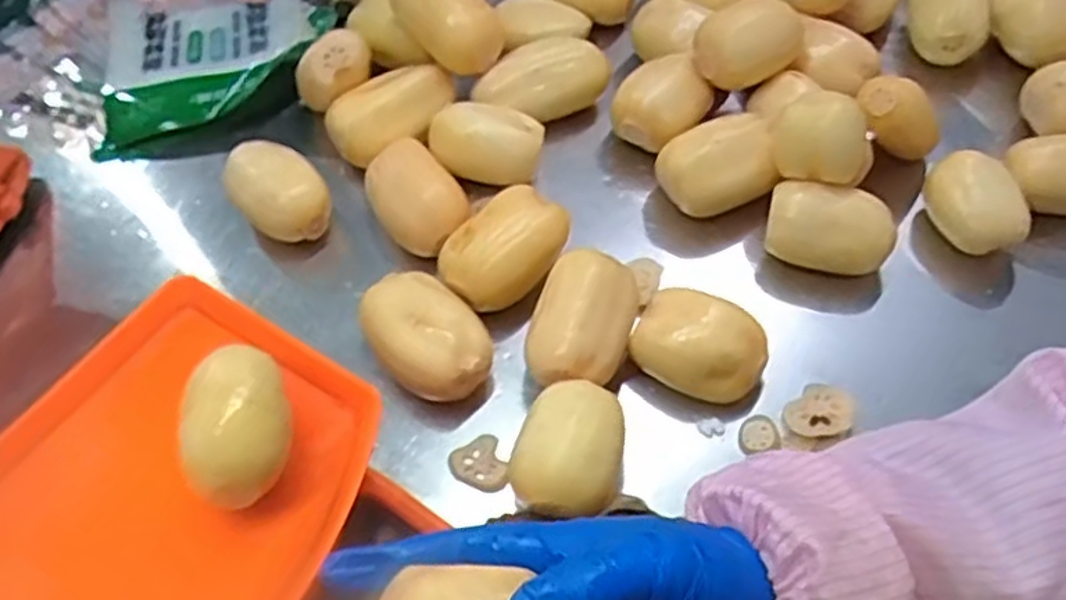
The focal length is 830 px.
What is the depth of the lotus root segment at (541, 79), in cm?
80.1
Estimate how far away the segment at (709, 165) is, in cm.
73.5
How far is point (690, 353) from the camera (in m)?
0.62
